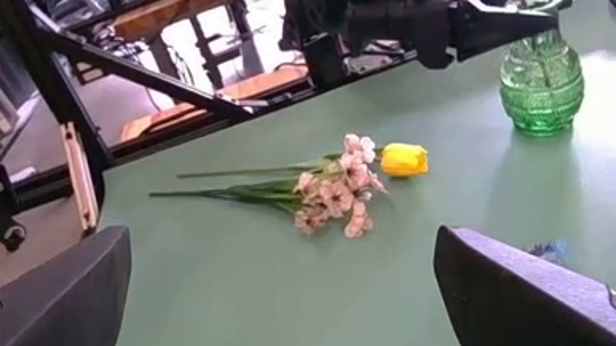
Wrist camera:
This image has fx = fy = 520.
Estimate how far the pink-white spray at x=342, y=185 lies from pixel x=305, y=235 in the physical scene. Report lengths in cm. Answer: 6.1 cm
If I'm looking through this camera, how far away is the pink-white spray at x=342, y=185, in cm? Answer: 52.0 cm
Which is closer: pixel x=538, y=85, pixel x=58, y=192? Answer: Pixel x=538, y=85
Range to pixel x=305, y=235, in cm? Answer: 52.1 cm
Tell me how far into the scene pixel x=543, y=77 sits, measured from the camera. Report lengths in cm. Answer: 50.7 cm
What's the z-distance of pixel x=412, y=19 from the camera, in cm? Answer: 53.4 cm
Depth to pixel x=490, y=74, please. Report lengths in cm. Answer: 67.4 cm
